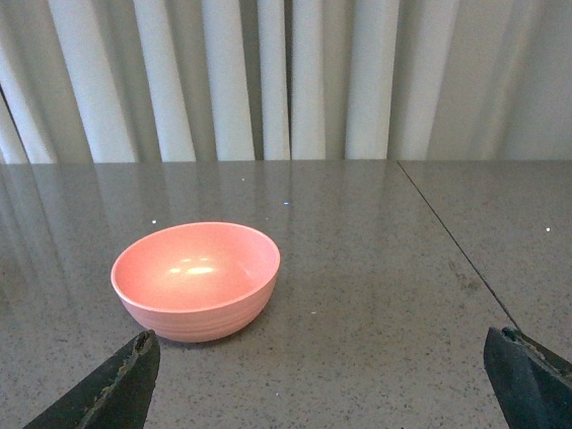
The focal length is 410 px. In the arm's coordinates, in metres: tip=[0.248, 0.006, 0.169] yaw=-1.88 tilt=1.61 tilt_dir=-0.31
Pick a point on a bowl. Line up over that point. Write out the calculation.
Bowl: at (197, 280)
Where the gripper would land: below the picture
Error right in the picture ≈ -0.092 m
Error up in the picture ≈ 0.255 m
Picture right, in the arm's axes = (cos(yaw), sin(yaw)) = (cos(-1.88), sin(-1.88)) = (-0.304, -0.953)
Picture up, in the arm's axes = (-sin(yaw), cos(yaw)) = (0.953, -0.304)
Move = error right * picture right + error up * picture up = -0.092 * (-0.304, -0.953) + 0.255 * (0.953, -0.304) = (0.271, 0.010) m
New position = tip + move = (0.248, 0.006) + (0.271, 0.010) = (0.519, 0.016) m
Distance to move = sqrt(0.271^2 + 0.010^2) = 0.271 m
Lined up to begin with (within 0.02 m)? 0.271 >= 0.02, so no
